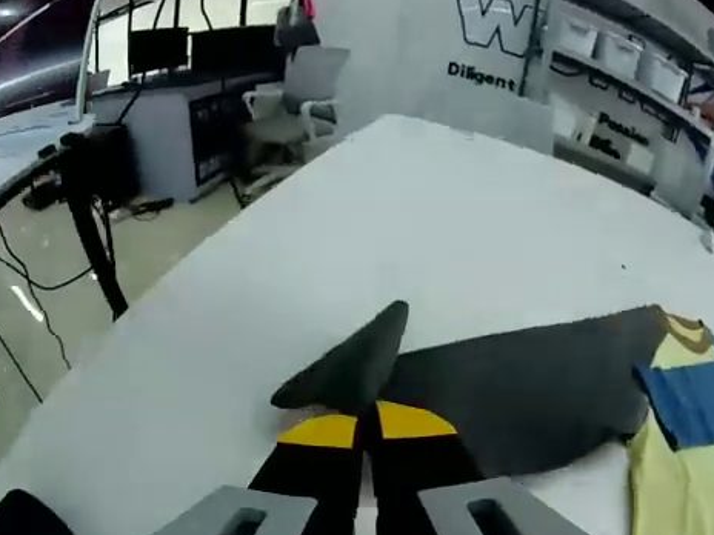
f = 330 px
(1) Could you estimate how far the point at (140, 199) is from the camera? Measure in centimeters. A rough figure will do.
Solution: The point at (140, 199) lies at roughly 181cm from the camera.
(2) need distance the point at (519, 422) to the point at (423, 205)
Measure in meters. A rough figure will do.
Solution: The point at (423, 205) lies at a distance from the point at (519, 422) of about 0.29m.
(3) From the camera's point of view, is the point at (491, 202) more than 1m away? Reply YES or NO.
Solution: NO
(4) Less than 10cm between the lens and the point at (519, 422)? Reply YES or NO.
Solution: NO
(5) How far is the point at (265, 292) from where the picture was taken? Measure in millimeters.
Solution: The camera sees the point at (265, 292) at a depth of 245mm.
